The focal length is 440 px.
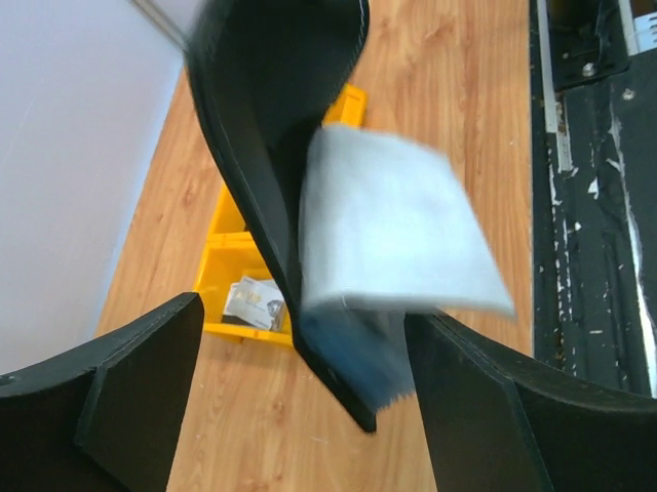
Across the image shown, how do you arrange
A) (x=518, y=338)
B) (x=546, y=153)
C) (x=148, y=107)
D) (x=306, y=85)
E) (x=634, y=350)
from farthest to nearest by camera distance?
(x=148, y=107)
(x=546, y=153)
(x=518, y=338)
(x=634, y=350)
(x=306, y=85)

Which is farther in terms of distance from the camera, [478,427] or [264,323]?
[264,323]

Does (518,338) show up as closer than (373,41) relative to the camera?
Yes

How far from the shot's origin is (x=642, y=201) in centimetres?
42.7

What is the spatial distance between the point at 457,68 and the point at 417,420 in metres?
0.445

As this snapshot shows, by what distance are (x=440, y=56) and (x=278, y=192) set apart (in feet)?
1.864

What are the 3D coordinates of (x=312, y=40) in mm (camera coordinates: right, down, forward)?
(-5, -63, 135)

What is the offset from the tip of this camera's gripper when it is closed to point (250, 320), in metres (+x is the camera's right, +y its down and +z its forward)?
(-0.091, 0.077, 0.423)

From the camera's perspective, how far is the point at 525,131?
0.515 m

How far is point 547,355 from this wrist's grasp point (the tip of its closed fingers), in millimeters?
351

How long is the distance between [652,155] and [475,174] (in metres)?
0.162

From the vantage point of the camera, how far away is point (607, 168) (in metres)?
0.455

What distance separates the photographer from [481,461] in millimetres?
88

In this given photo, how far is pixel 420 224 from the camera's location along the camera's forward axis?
15.2 centimetres

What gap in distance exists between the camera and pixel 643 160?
0.440 m

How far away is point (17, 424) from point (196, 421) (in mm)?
579

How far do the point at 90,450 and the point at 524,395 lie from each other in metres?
0.077

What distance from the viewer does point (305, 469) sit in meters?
0.482

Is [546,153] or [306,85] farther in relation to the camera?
[546,153]

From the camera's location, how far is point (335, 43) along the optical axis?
0.144 meters

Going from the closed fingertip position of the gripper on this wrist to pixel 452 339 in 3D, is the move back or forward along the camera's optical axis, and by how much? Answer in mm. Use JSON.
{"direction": "back", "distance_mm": 43}

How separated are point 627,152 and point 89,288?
814mm

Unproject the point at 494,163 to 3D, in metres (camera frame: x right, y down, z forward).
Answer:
(0.187, -0.094, 0.518)

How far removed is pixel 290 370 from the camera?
54.1 cm

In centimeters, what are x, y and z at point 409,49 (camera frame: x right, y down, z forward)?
(11.6, -28.7, 65.6)

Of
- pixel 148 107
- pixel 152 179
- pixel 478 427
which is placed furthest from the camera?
pixel 148 107

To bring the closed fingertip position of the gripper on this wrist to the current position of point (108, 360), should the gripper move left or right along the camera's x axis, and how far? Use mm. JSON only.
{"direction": "left", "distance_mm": 33}
